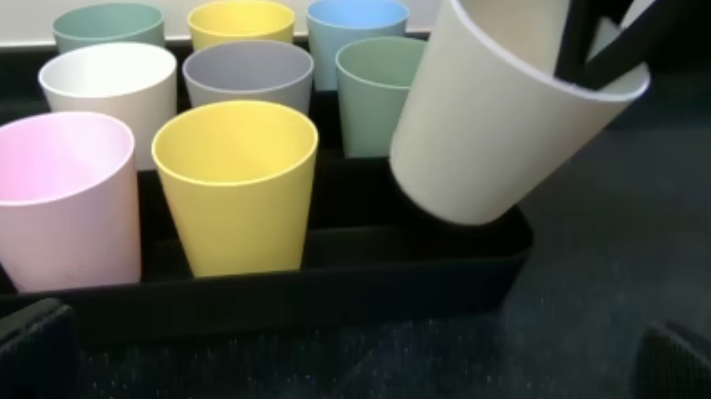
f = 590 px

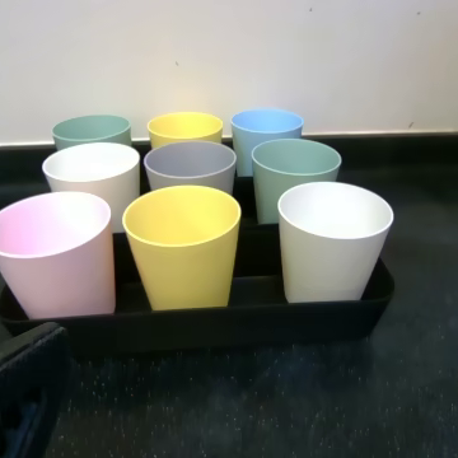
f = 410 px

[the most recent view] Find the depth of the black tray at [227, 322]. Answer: ~27.4 centimetres.
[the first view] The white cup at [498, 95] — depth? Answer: ~18.9 centimetres.
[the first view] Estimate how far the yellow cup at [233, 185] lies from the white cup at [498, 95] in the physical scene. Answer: ~10.9 centimetres.
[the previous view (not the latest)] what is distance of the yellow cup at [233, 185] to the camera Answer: ~23.6 centimetres.
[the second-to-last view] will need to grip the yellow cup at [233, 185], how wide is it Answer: ~6.3 centimetres.
